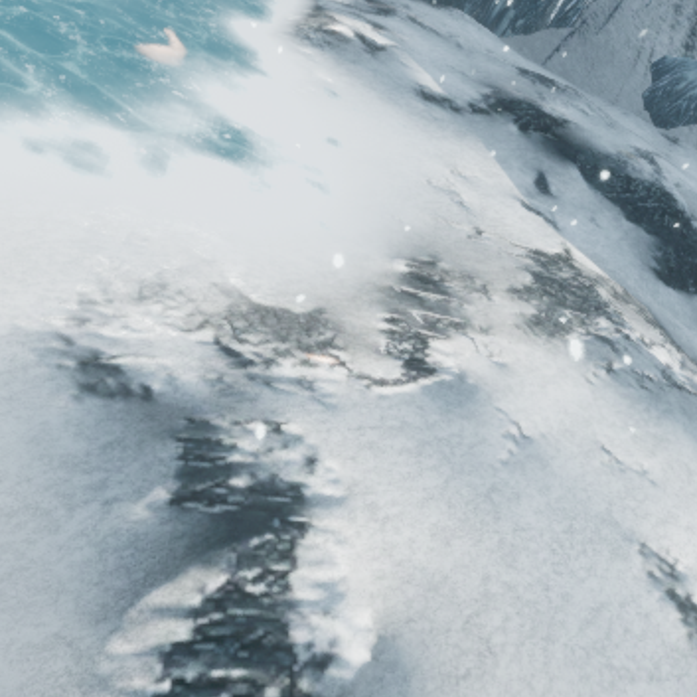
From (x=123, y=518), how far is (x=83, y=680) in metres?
0.54

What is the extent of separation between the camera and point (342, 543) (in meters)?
2.37

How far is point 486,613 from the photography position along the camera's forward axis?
2305 millimetres

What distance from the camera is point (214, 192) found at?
14.4ft

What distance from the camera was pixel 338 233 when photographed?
14.9ft

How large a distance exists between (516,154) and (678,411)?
4.21 meters

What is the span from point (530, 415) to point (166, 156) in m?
2.94

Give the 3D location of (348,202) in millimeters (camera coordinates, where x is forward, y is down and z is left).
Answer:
(4960, -1095, -34)

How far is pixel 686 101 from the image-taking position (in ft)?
39.6

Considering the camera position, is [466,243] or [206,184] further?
[466,243]

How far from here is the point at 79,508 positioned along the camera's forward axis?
2.26 meters

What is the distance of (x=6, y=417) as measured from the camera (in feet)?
7.99

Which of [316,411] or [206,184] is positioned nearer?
[316,411]

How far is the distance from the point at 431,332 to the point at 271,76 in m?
3.59

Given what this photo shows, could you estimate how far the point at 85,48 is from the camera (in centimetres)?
537

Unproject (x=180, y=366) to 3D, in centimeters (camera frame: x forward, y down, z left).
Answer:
(284, 9, 69)

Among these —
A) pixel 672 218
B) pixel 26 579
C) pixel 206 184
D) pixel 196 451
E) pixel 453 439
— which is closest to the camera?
pixel 26 579

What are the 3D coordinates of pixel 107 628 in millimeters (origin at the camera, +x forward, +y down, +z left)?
(1998, 864, 721)

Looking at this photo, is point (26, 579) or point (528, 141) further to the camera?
point (528, 141)

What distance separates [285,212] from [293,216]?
6cm

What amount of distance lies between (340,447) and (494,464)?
0.76 metres

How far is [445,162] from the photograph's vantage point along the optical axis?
630 cm

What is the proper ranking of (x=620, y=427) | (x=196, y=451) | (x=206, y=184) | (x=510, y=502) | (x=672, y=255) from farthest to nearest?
(x=672, y=255), (x=206, y=184), (x=620, y=427), (x=510, y=502), (x=196, y=451)
